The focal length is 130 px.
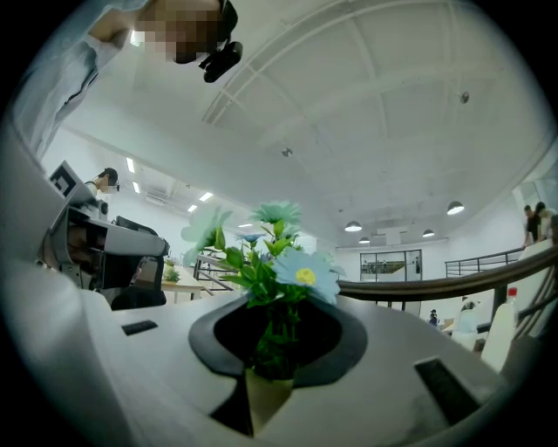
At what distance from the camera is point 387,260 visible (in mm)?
5600

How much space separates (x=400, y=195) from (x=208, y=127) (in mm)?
5945

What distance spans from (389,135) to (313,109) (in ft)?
5.84

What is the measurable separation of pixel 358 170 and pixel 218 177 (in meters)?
3.58

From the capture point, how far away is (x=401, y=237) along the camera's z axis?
4577 millimetres

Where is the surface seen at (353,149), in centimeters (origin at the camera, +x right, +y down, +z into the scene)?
(176.8, -169.4, 269.4)

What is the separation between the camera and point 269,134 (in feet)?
8.34

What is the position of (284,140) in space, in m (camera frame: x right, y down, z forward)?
(0.110, -1.829, 2.727)

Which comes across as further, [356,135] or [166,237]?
[166,237]

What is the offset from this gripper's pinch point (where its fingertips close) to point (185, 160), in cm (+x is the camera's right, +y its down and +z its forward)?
(-159.8, -107.4, 173.0)

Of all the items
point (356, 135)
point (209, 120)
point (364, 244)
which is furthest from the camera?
point (364, 244)

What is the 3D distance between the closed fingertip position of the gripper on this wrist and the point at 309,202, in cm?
465.3

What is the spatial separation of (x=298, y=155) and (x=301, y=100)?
55.80 inches

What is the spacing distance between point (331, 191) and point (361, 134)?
2284 mm

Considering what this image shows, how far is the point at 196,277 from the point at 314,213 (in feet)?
13.66

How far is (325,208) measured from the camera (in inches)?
215.42

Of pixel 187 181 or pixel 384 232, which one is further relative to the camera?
pixel 384 232

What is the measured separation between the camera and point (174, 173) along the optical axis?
173.5cm

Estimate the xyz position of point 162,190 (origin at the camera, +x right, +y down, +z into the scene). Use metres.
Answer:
(-5.571, -1.406, 4.950)

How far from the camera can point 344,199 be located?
15.246 ft

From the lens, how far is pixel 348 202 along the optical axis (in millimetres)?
4722

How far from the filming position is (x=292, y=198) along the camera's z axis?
12.722ft

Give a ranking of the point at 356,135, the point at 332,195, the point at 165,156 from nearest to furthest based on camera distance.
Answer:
the point at 165,156
the point at 356,135
the point at 332,195

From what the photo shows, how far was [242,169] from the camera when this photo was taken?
2.67 m

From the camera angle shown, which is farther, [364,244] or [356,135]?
[364,244]

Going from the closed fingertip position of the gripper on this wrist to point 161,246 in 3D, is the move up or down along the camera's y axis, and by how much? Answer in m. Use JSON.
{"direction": "down", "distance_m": 0.122}

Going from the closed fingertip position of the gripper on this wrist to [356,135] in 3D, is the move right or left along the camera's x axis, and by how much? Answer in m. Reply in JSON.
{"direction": "right", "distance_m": 1.659}
